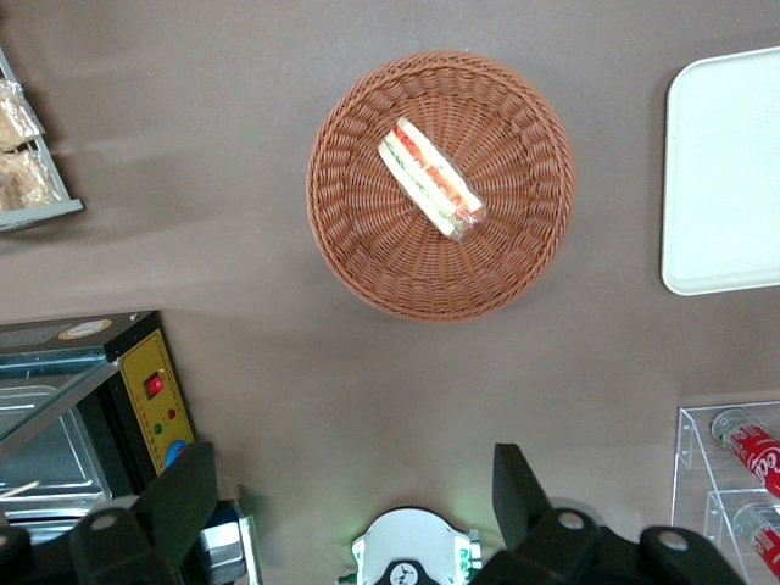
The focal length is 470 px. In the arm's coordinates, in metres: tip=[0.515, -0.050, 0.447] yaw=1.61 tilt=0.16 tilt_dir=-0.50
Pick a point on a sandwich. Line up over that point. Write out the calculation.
Sandwich: at (429, 180)
Spot straight below the gripper: (411, 233)
Gap right in the image ≈ 0.022 m
Gap up in the image ≈ 0.068 m
Image right, in the arm's axes = (cos(yaw), sin(yaw)) = (cos(1.61), sin(1.61)) = (-0.039, 0.999)
Image up, in the arm's axes = (-sin(yaw), cos(yaw)) = (-0.999, -0.039)
Move = gap right · image right + gap up · image up = 0.022 · (-0.039, 0.999) + 0.068 · (-0.999, -0.039) = (-0.069, 0.019) m
Goal = tip + move = (0.515, -0.050) + (-0.069, 0.019) = (0.446, -0.031) m
Distance to move = √((-0.069)² + 0.019²) = 0.072 m
Lined up already (within 0.02 m)? 0.072 ≥ 0.02, so no
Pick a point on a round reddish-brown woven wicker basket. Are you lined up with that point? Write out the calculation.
Round reddish-brown woven wicker basket: at (365, 249)
Spot straight below the gripper: (411, 233)
Gap right in the image ≈ -0.058 m
Gap up in the image ≈ -0.019 m
Image right, in the arm's axes = (cos(yaw), sin(yaw)) = (cos(1.61), sin(1.61)) = (-0.039, 0.999)
Image up, in the arm's axes = (-sin(yaw), cos(yaw)) = (-0.999, -0.039)
Move = gap right · image right + gap up · image up = -0.058 · (-0.039, 0.999) + (-0.019) · (-0.999, -0.039) = (0.021, -0.057) m
Goal = tip + move = (0.515, -0.050) + (0.021, -0.057) = (0.536, -0.107) m
Distance to move = √(0.021² + (-0.057)²) = 0.061 m
Lined up (within 0.02 m)? 0.061 ≥ 0.02, so no
